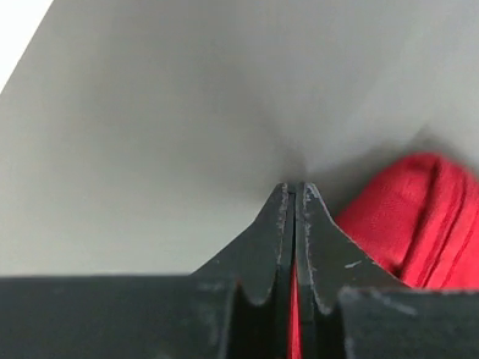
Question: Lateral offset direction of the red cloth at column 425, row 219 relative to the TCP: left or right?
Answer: Looks like right.

